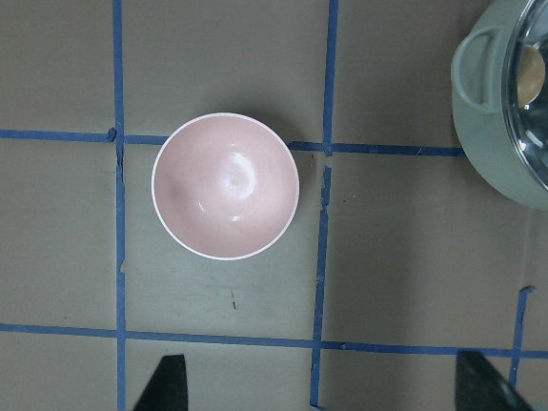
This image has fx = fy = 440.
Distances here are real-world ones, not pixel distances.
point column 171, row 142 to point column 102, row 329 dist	26.4 centimetres
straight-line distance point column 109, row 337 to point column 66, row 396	10.0 centimetres
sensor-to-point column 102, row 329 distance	54.9 centimetres
